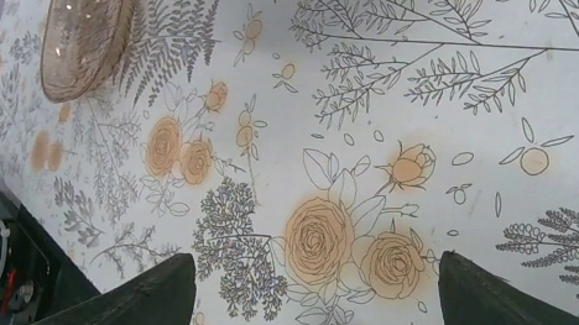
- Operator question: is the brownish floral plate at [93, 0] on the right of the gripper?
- No
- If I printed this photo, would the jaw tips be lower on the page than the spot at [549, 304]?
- No
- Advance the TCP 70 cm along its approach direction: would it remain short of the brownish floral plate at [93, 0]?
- No
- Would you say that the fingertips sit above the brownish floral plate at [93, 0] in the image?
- No
